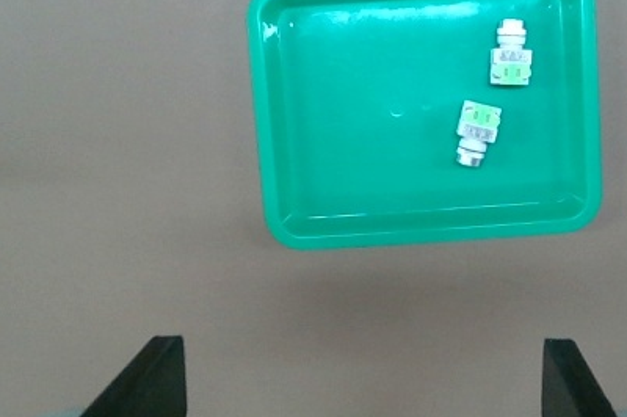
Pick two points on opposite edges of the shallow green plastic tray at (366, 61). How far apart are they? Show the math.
True span ≈ 33.2 cm
Opposite edges: (256, 117), (597, 94)
Apparent span = √((597 - 256)² + (117 - 94)²) = 342 px
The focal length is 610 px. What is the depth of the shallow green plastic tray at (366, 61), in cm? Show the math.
Depth = focal length × true span / apparent span = 610 × 33.2 / 342 = 59.2 cm
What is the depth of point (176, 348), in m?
0.145
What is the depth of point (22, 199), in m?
0.633
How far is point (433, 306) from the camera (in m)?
0.646
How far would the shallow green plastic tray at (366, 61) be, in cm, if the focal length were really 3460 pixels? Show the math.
Depth = focal length × true span / apparent span = 3460 × 33.2 / 342 = 335.9 cm
